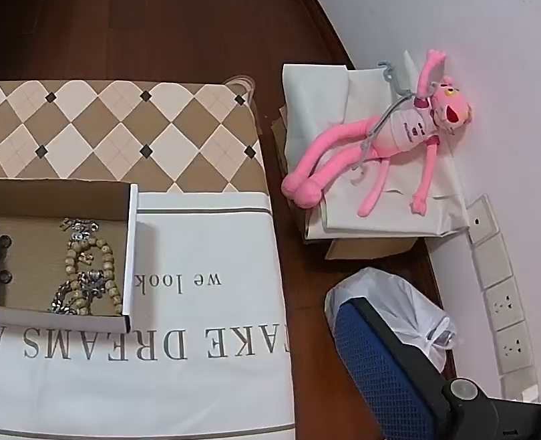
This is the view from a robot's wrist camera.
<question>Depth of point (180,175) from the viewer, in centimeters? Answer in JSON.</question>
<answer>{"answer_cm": 44.2}</answer>
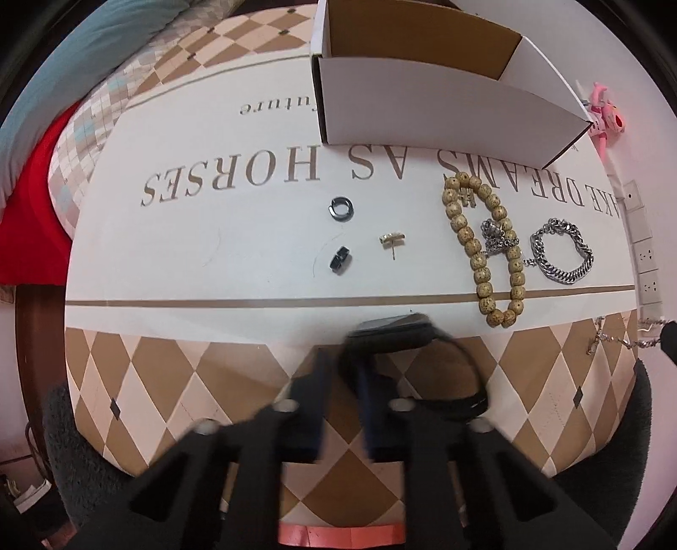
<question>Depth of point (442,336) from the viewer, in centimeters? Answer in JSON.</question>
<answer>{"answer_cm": 13.4}</answer>
